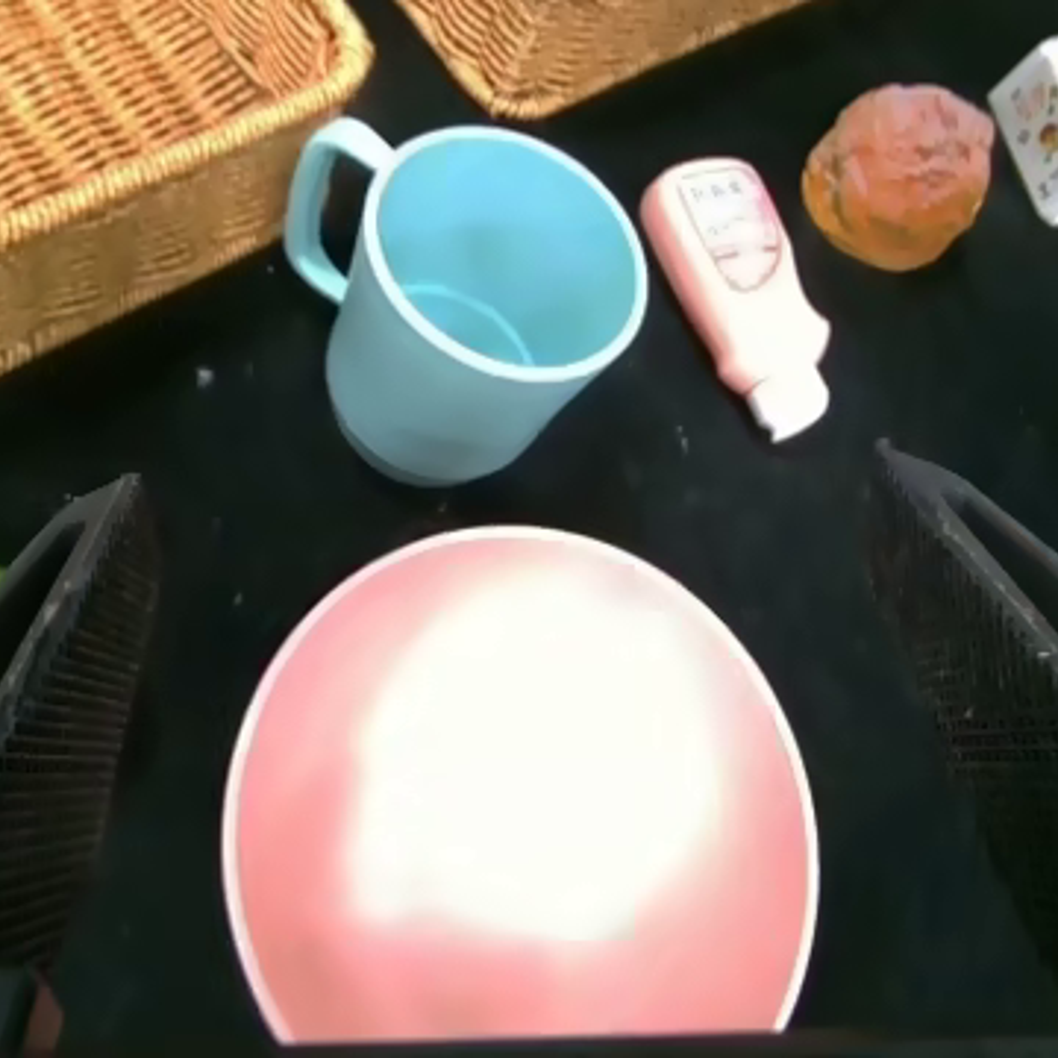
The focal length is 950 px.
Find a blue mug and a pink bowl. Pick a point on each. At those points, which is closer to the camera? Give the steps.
Blue mug: at (489, 295), depth: about 32.2 cm
Pink bowl: at (521, 841), depth: about 28.6 cm
Depths: 28.6 < 32.2
Closer to the camera: pink bowl
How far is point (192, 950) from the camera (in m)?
0.260
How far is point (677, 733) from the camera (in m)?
0.274
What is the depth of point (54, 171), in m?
0.322
